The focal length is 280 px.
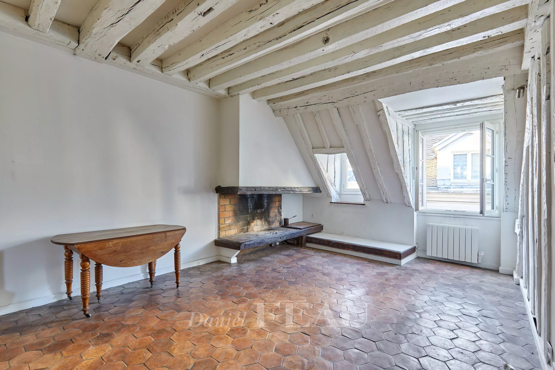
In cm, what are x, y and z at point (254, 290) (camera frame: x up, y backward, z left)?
(-118, -309, 26)

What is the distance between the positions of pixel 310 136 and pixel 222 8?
293 cm

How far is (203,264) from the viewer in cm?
404

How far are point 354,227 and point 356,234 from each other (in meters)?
0.13

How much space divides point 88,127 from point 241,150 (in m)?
1.84

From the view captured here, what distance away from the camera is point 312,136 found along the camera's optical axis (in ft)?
15.8

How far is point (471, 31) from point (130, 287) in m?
4.25

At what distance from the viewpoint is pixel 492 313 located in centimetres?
257

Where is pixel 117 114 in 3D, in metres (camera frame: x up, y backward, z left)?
(0.82, -3.20, 1.85)

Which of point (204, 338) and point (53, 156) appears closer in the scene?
point (204, 338)

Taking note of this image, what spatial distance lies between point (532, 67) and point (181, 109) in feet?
12.4

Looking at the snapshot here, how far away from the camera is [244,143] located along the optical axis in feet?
13.3

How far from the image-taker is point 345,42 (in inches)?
98.3

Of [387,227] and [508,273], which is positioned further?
[387,227]

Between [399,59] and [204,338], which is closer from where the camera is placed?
[204,338]

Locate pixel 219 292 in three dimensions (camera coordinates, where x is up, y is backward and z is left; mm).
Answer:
(-1181, -3018, 638)

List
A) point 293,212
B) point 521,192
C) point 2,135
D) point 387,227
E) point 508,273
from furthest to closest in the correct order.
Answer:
point 293,212, point 387,227, point 508,273, point 521,192, point 2,135

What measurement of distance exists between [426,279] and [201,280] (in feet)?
9.35

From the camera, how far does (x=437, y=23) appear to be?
2.22m

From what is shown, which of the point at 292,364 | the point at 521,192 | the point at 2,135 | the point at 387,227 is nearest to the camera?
the point at 292,364

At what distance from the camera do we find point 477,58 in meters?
2.79

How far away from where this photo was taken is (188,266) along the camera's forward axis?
12.7 feet

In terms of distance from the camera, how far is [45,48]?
2.70m
